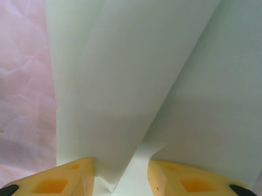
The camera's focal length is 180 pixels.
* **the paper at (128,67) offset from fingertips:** Right: 0.1 cm; up: 5.2 cm; back: 0.1 cm.
